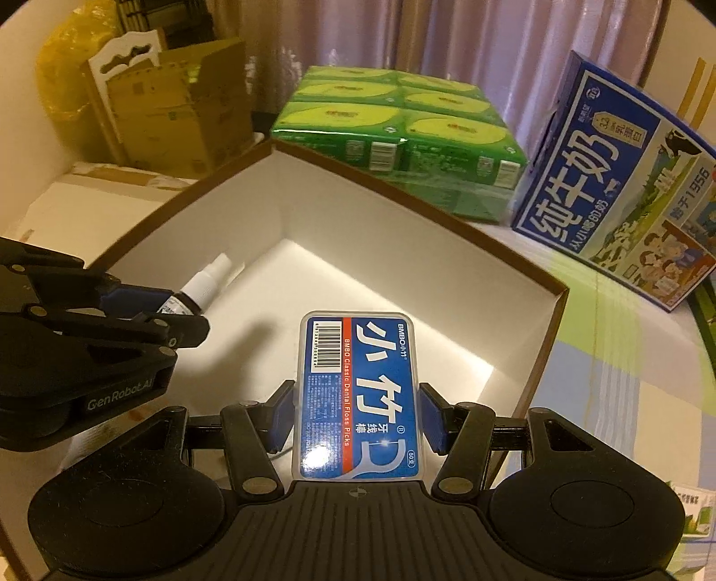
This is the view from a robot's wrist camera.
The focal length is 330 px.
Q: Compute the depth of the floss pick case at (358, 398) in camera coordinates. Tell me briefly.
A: The floss pick case at (358, 398) is at a depth of 11.4 cm.
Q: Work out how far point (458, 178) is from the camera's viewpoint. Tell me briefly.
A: The camera sees point (458, 178) at a depth of 30.6 cm.
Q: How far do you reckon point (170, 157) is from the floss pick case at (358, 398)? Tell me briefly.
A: Point (170, 157) and the floss pick case at (358, 398) sit about 103.7 cm from each other.
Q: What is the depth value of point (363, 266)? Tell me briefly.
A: From the viewpoint of this photo, point (363, 266) is 27.6 cm away.
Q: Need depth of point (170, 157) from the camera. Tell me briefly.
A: From the lens, point (170, 157) is about 82.4 cm away.
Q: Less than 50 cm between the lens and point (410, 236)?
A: yes
